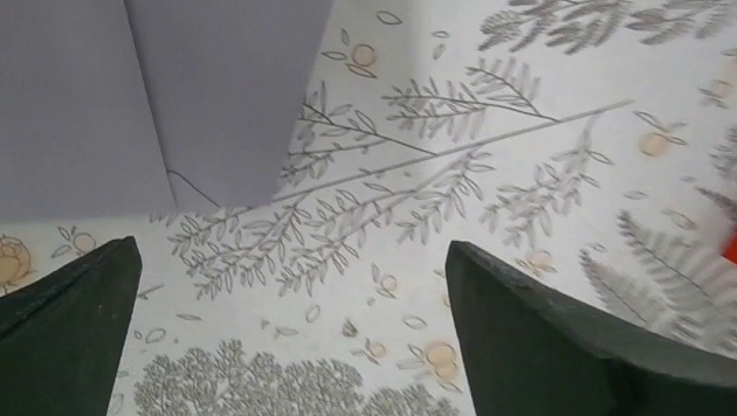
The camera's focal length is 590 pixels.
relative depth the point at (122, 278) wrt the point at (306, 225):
-3.0 inches
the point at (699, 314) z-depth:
9.6 inches
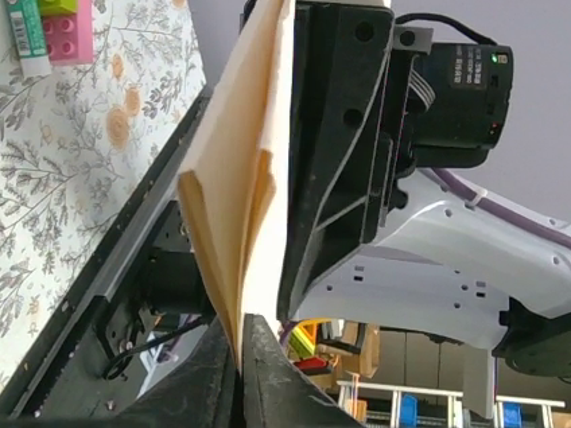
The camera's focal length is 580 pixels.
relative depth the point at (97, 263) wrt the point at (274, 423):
16.7 inches
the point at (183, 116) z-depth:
27.0 inches
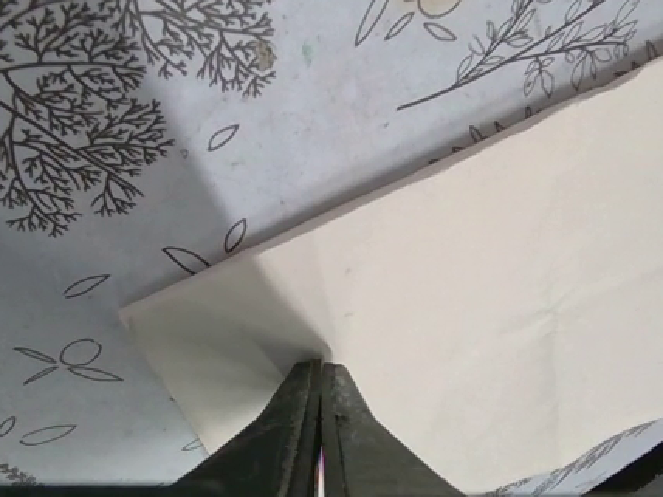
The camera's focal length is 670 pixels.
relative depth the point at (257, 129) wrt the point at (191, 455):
-1.6 inches
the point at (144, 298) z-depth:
4.5 inches
